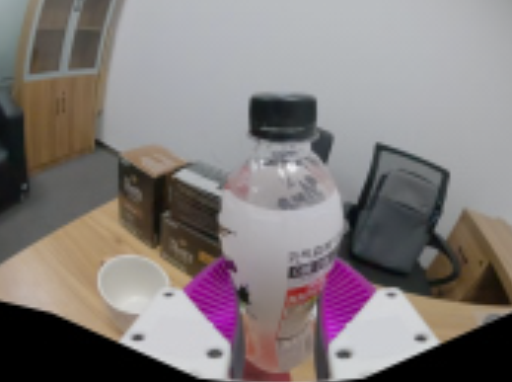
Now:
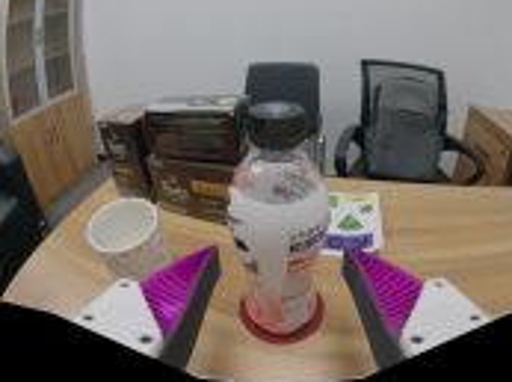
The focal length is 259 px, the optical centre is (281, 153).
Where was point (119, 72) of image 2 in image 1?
[143, 71]
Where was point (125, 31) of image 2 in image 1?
[161, 33]
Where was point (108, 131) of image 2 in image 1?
[128, 170]
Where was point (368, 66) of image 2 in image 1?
[381, 151]
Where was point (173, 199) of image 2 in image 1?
[175, 255]
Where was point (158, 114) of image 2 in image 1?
[184, 184]
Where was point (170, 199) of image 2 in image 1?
[172, 254]
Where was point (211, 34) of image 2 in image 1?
[242, 69]
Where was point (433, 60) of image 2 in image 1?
[442, 156]
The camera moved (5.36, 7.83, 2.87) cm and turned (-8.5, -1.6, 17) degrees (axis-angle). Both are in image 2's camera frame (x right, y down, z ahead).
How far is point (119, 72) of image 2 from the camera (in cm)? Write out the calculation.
In image 1: (143, 71)
Lens distortion: too large to triangulate
Estimated depth ~ 167.3 cm
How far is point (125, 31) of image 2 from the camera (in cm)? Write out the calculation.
In image 1: (161, 33)
Lens distortion: too large to triangulate
Estimated depth ~ 151.5 cm
